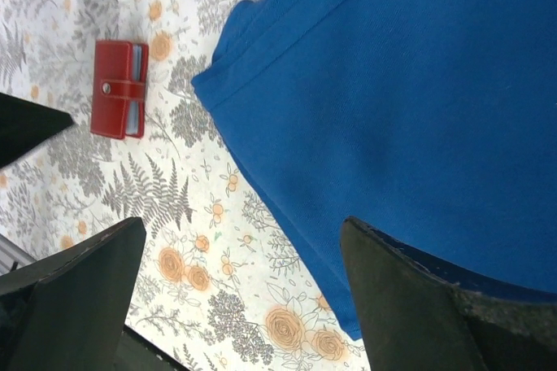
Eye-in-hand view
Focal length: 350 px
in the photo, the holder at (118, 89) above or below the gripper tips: above
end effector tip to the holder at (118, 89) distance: 11.7 in
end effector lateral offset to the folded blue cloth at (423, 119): right by 4.4 in
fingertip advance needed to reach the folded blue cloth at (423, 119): 3.3 in
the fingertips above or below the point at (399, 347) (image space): above
